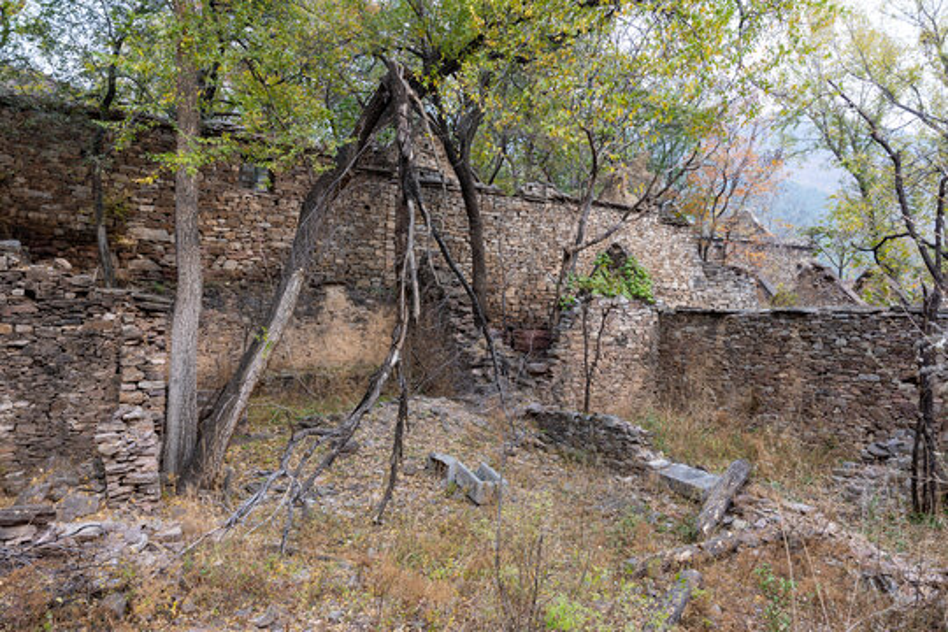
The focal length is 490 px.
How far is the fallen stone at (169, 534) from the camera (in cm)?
393.8
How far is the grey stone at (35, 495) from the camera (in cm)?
514.1
